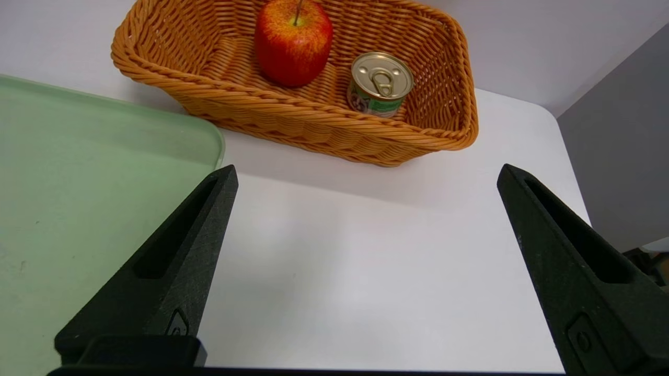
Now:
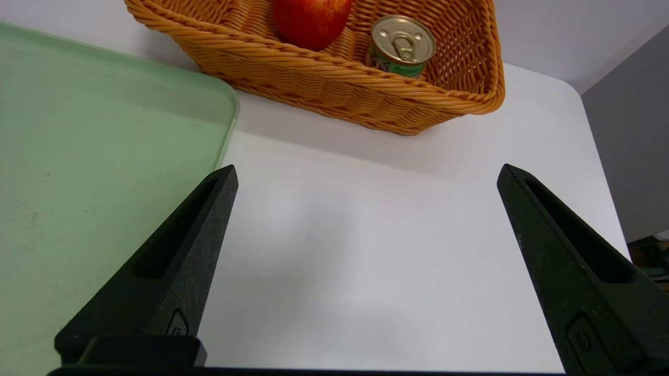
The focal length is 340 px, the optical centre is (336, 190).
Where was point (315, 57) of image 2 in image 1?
[295, 103]
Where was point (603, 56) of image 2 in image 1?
[574, 82]
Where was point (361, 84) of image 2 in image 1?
[339, 126]
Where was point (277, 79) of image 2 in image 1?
[260, 120]
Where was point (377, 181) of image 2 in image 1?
[360, 214]
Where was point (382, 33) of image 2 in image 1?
[362, 70]
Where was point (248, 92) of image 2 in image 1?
[233, 130]
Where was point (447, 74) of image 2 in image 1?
[425, 106]
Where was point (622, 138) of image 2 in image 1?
[601, 155]
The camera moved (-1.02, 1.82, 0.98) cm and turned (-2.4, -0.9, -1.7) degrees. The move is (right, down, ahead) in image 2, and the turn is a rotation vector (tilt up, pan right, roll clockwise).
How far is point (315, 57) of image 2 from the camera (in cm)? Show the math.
In image 1: (295, 103)
Lens distortion: small
Corrected for the turn = (295, 103) rotated by (2.4, 0.9, 1.7) degrees = (303, 87)
Shift in y = 87 − 57 = 30 px
Pixels from centre = 87 − 190 = -103 px
Depth = (focal length × move down − pixels from centre × move ahead) ÷ shift = (340 × 1.82 − (-103) × 0.98) ÷ 30 = (618.8 − (-100.94)) ÷ 30 = 719.74 ÷ 30 = 24.0 cm
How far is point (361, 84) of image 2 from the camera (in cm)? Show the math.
In image 1: (339, 126)
Lens distortion: small
Corrected for the turn = (339, 126) rotated by (2.4, 0.9, 1.7) degrees = (347, 111)
Shift in y = 111 − 84 = 27 px
Pixels from centre = 111 − 190 = -79 px
Depth = (focal length × move down − pixels from centre × move ahead) ÷ shift = (340 × 1.82 − (-79) × 0.98) ÷ 27 = (618.8 − (-77.42)) ÷ 27 = 696.22 ÷ 27 = 25.8 cm
